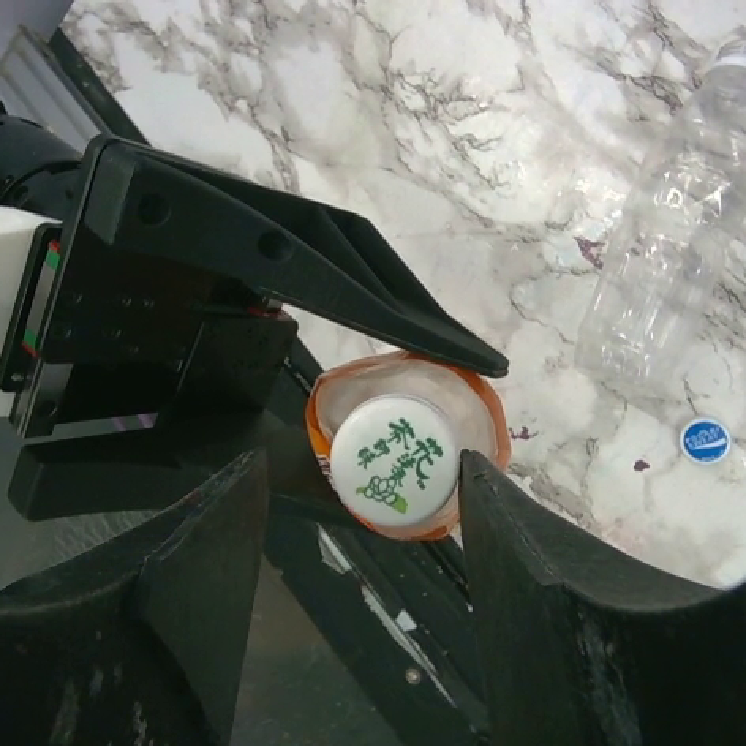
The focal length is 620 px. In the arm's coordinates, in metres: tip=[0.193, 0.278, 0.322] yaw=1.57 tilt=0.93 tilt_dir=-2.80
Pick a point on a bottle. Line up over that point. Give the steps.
Bottle: at (693, 190)
Going straight down, the gripper lands at: (359, 465)
Offset right in the picture: about 0.086 m
Offset up in the picture: about 0.136 m
Picture right, in the arm's axes = (cos(yaw), sin(yaw)) = (cos(1.57), sin(1.57)) = (0.001, 1.000)
Picture up, in the arm's axes = (-sin(yaw), cos(yaw)) = (-1.000, 0.001)
Move = offset right * picture right + offset up * picture up = 0.086 * (0.001, 1.000) + 0.136 * (-1.000, 0.001) = (-0.136, 0.086) m
New position = tip + move = (0.193, 0.278) + (-0.136, 0.086) = (0.057, 0.364) m
Distance to move = sqrt((-0.136)^2 + 0.086^2) = 0.161 m
Lined up before the move (within 0.02 m)? 0.161 >= 0.02, so no
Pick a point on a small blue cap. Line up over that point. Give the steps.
Small blue cap: at (704, 435)
Going straight down, the gripper lands at: (359, 465)
Offset right in the picture: about 0.091 m
Offset up in the picture: about -0.019 m (measured in the arm's xy plane; from this camera angle, the point appears above the landing spot)
Picture right, in the arm's axes = (cos(yaw), sin(yaw)) = (cos(1.57), sin(1.57)) = (0.001, 1.000)
Picture up, in the arm's axes = (-sin(yaw), cos(yaw)) = (-1.000, 0.001)
Move = offset right * picture right + offset up * picture up = 0.091 * (0.001, 1.000) + (-0.019) * (-1.000, 0.001) = (0.019, 0.091) m
New position = tip + move = (0.193, 0.278) + (0.019, 0.091) = (0.212, 0.369) m
Distance to move = sqrt(0.019^2 + 0.091^2) = 0.093 m
Lined up before the move (within 0.02 m)? 0.093 >= 0.02, so no
